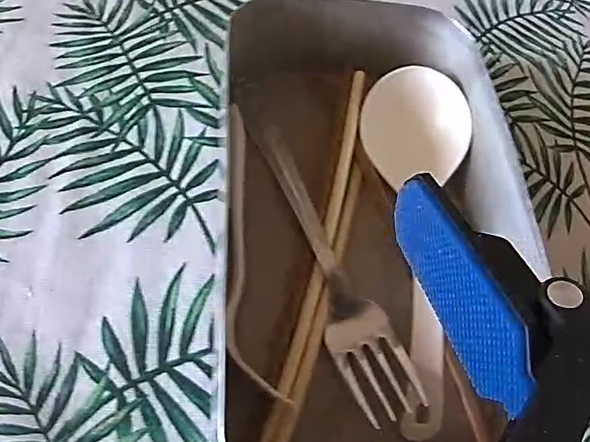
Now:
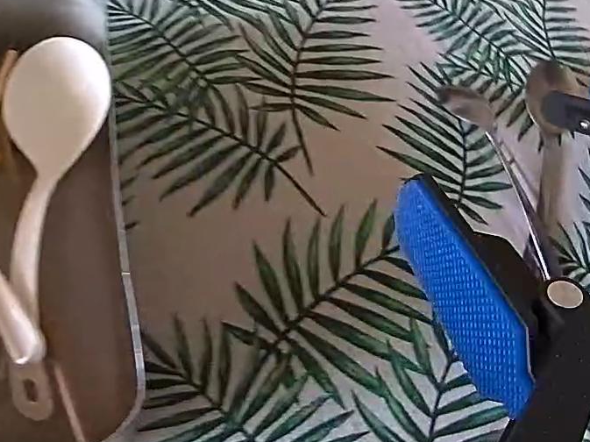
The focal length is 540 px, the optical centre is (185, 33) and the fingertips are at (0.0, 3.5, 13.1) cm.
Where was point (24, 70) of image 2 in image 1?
[382, 95]
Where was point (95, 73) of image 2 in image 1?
[457, 106]
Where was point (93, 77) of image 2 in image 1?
[456, 110]
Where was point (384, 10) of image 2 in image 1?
out of view
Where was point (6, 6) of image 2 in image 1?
[361, 26]
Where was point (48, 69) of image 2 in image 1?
[408, 97]
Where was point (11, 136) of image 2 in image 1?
[370, 160]
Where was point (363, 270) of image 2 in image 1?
out of view
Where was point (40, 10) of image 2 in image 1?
[395, 34]
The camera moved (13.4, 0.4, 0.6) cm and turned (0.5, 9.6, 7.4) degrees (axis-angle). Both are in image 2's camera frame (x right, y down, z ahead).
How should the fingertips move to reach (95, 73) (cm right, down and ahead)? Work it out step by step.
Same point in image 1: (457, 106)
Lens distortion: too large to triangulate
Depth ≈ 24.6 cm
Right of the camera = (x - centre x) * depth / focal length = (95 - 185) * 24.6 / 540 = -4.1 cm
Down from the camera = (y - centre y) * depth / focal length = (73 - 33) * 24.6 / 540 = 1.8 cm
Offset = (right, down, depth) - fingertips = (-4.1, 1.8, 24.6) - (0.0, 3.5, 13.1) = (-4.1, -1.7, 11.5) cm
Between the fingers? no
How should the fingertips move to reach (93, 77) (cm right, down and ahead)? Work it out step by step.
Same point in image 1: (456, 110)
Lens distortion: too large to triangulate
Depth ≈ 24.6 cm
Right of the camera = (x - centre x) * depth / focal length = (93 - 185) * 24.6 / 540 = -4.2 cm
Down from the camera = (y - centre y) * depth / focal length = (77 - 33) * 24.6 / 540 = 2.0 cm
Offset = (right, down, depth) - fingertips = (-4.2, 2.0, 24.6) - (0.0, 3.5, 13.1) = (-4.2, -1.5, 11.5) cm
Between the fingers? no
